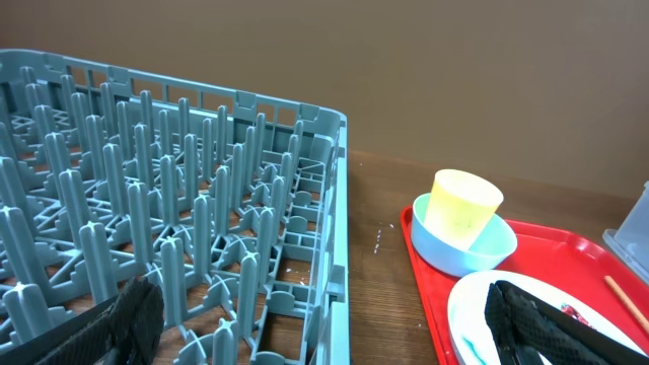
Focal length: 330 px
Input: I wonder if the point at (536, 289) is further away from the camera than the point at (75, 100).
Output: No
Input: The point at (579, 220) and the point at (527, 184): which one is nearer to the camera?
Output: The point at (579, 220)
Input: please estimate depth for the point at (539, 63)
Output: Around 54.7 centimetres
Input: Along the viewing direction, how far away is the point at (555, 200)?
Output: Around 59.7 centimetres
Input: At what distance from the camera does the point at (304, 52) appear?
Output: Around 54.7 centimetres
